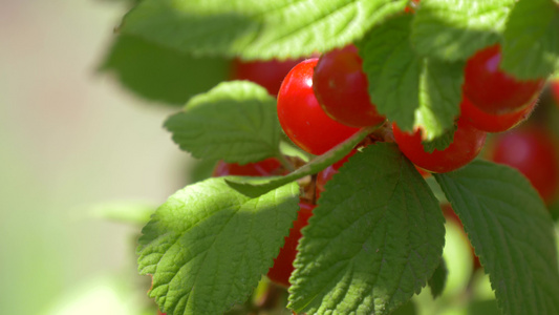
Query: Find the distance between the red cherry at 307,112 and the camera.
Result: 12.6cm
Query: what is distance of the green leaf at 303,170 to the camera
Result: 11.4cm
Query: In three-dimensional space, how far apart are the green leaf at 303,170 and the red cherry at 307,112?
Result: 1.4cm
